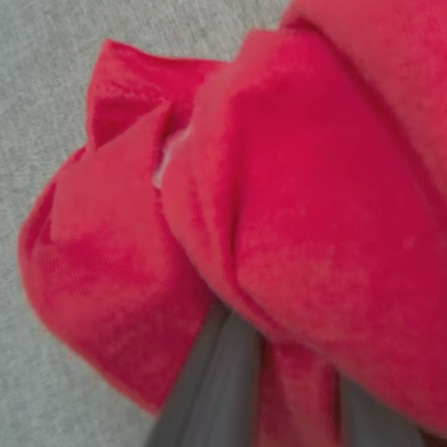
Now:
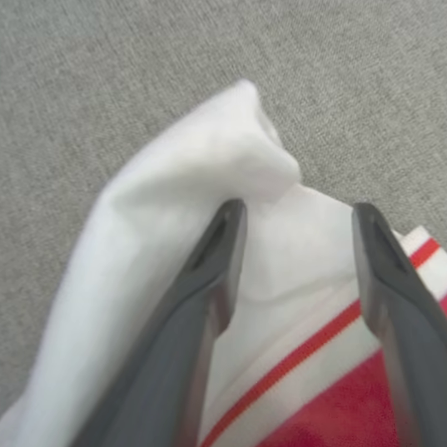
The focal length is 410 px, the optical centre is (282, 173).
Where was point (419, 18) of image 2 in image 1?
out of view
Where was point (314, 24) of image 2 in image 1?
out of view
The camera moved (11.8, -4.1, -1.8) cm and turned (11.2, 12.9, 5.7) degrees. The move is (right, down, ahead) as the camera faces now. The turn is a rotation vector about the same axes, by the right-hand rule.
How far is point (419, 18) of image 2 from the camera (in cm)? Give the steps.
Same point in image 1: out of view, so can't triangulate
Depth by eye ≈ 14.5 cm
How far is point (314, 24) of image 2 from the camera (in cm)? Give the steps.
Same point in image 1: out of view, so can't triangulate
Depth by eye ≈ 13.8 cm
